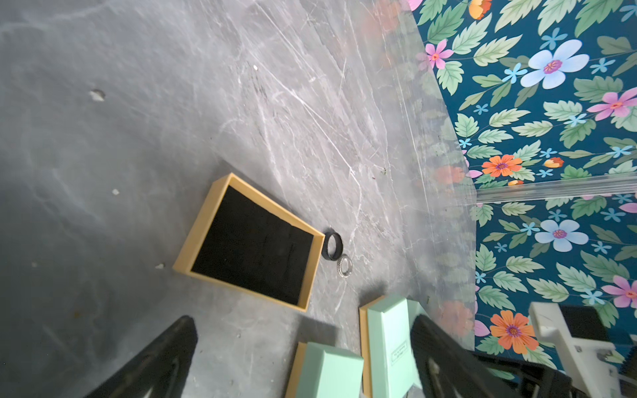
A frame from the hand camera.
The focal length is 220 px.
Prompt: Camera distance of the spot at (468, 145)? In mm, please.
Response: 606

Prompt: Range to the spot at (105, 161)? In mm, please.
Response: 99

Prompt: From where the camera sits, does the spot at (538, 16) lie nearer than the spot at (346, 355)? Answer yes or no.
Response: No

